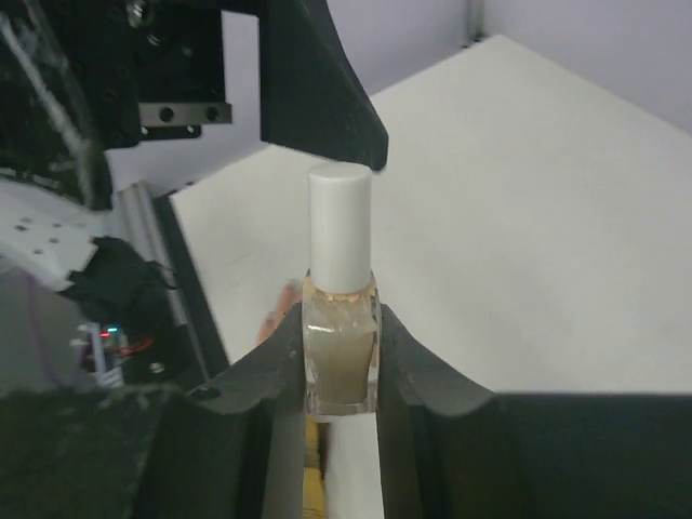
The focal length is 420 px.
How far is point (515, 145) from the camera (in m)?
0.642
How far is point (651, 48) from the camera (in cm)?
57.8
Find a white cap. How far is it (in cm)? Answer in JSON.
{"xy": [341, 229], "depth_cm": 10.2}
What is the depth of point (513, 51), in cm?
78.1
